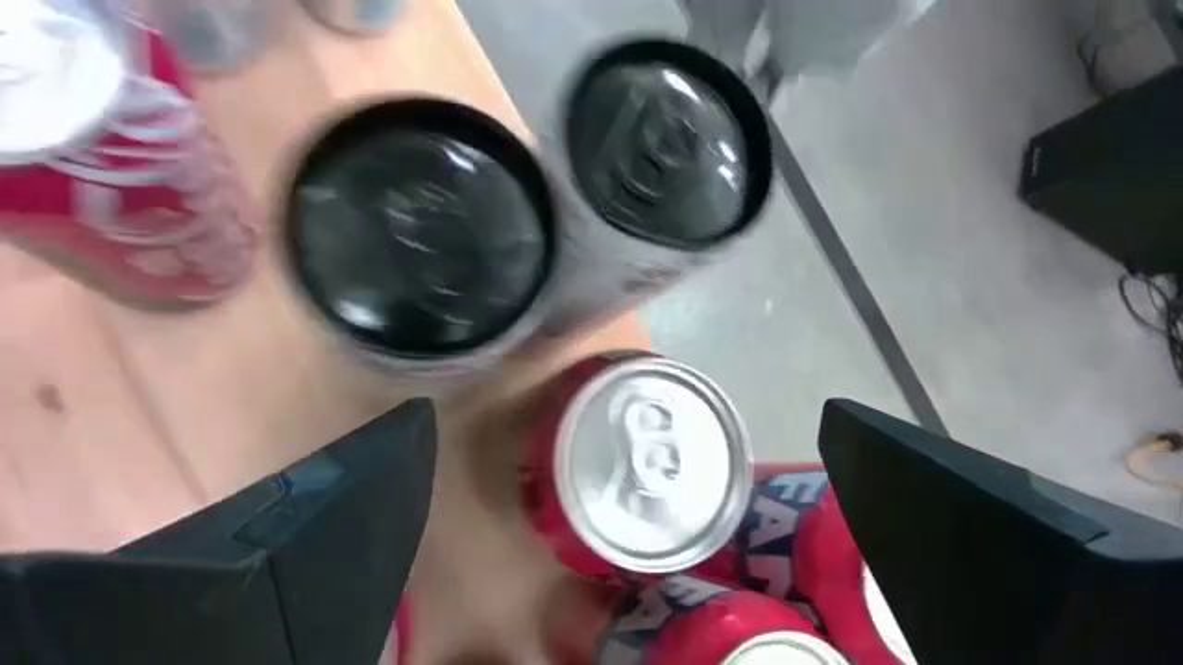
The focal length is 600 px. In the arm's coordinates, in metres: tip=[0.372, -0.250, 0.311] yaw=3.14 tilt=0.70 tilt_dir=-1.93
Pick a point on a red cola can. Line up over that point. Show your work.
Red cola can: at (651, 464)
Spot straight below the gripper: (578, 451)
Error right in the image ≈ 0.020 m
Error up in the image ≈ -0.003 m
Image right, in the arm's axes = (cos(yaw), sin(yaw)) = (cos(3.14), sin(3.14)) = (-1.000, 0.002)
Image up, in the arm's axes = (-sin(yaw), cos(yaw)) = (-0.002, -1.000)
Move = error right * image right + error up * image up = 0.020 * (-1.000, 0.002) + (-0.003) * (-0.002, -1.000) = (-0.020, 0.003) m
Goal = tip + move = (0.372, -0.250) + (-0.020, 0.003) = (0.352, -0.247) m
Distance to move = sqrt((-0.020)^2 + 0.003^2) = 0.02022 m
Lined up before the move (within 0.02 m)? 0.02022 >= 0.02, so no
